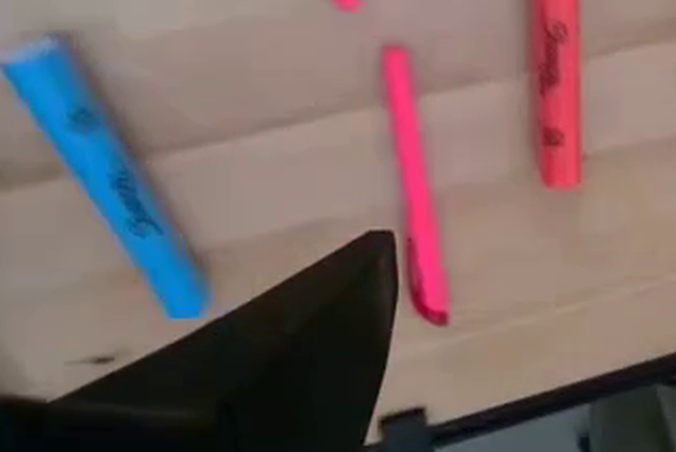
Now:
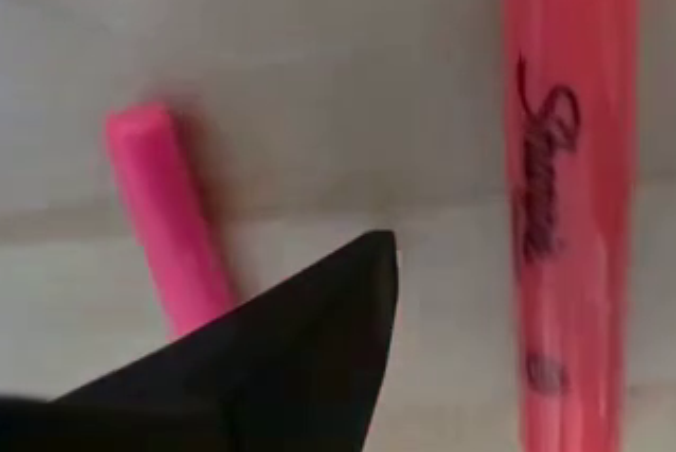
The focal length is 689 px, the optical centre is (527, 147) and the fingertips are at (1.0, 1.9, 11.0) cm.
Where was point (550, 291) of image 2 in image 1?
[557, 100]
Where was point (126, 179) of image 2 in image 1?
[390, 77]
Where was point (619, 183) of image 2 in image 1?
[578, 57]
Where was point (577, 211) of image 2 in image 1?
[562, 67]
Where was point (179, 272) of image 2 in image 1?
[410, 117]
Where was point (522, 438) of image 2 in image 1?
[540, 173]
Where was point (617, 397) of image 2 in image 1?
[582, 153]
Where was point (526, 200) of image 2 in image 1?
[546, 66]
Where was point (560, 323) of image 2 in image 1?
[561, 114]
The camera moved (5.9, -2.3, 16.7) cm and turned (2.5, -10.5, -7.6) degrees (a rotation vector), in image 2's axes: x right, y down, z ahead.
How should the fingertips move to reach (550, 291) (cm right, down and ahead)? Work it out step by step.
Match in image 1: (557, 100)
Lens distortion: small
With the camera's turn undone = (557, 100) rotated by (-2.5, 10.5, 7.6) degrees = (690, 142)
Parallax in y = 142 − 291 = -149 px
Pixels from centre = 142 − 147 = -5 px
Depth = (focal length × move down − pixels from centre × move ahead) ÷ parallax = (689 × (-2.3) − (-5) × 16.7) ÷ (-149) = (-1584.7 − (-83.5)) ÷ (-149) = -1501.2 ÷ (-149) = 10.1 cm
Right of the camera = (x − centre x) × depth ÷ focal length = (550 − 527) × 10.1 ÷ 689 = 0.3 cm
Down from the camera = (y − centre y) × depth ÷ focal length = (291 − 147) × 10.1 ÷ 689 = 2.1 cm
Offset = (right, down, depth) − fingertips = (0.3, 2.1, 10.1) − (1.0, 1.9, 11.0) = (-0.7, 0.2, -0.9) cm
If I closed now, would that point be between the fingertips? yes
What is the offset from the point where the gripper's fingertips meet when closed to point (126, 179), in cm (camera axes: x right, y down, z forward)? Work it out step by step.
Match in image 1: (390, 77)
Lens distortion: small
With the camera's turn undone = (390, 77) rotated by (-2.5, 10.5, 7.6) degrees = (526, 99)
Parallax in x = 526 − 126 = 400 px
Pixels from centre = 526 − 527 = -1 px
Depth = (focal length × move right − pixels from centre × move ahead) ÷ parallax = (689 × 5.9 − (-1) × 16.7) ÷ 400 = (4065.1 − (-16.7)) ÷ 400 = 4081.8 ÷ 400 = 10.2 cm
Right of the camera = (x − centre x) × depth ÷ focal length = (126 − 527) × 10.2 ÷ 689 = -5.9 cm
Down from the camera = (y − centre y) × depth ÷ focal length = (179 − 147) × 10.2 ÷ 689 = 0.5 cm
Offset = (right, down, depth) − fingertips = (-5.9, 0.5, 10.2) − (1.0, 1.9, 11.0) = (-6.9, -1.4, -0.8) cm
If I closed now, would that point be between the fingertips? no
